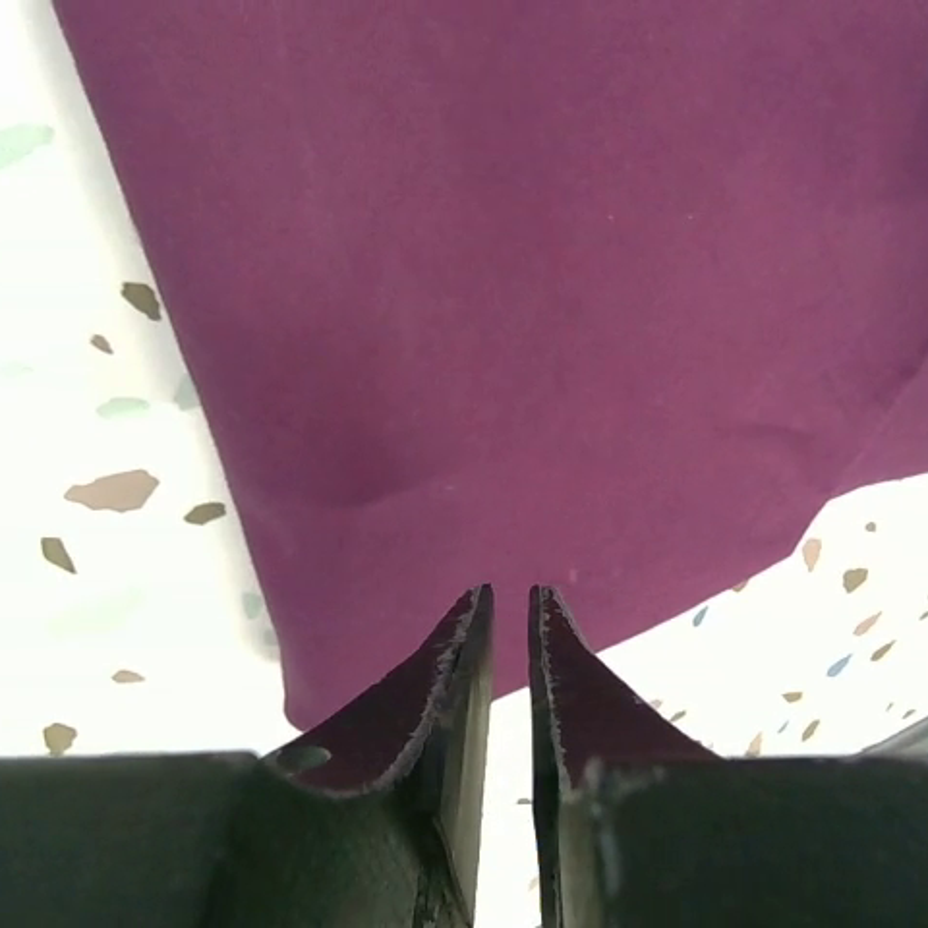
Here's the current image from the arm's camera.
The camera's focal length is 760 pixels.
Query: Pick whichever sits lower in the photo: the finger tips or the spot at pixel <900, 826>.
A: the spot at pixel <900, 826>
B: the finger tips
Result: A
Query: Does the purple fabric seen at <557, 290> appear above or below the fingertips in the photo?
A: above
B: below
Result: A
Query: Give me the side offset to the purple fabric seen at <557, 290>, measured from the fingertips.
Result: 0.9 cm to the right
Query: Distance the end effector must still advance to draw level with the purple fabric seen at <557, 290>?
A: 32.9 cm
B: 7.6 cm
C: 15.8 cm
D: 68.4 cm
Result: B
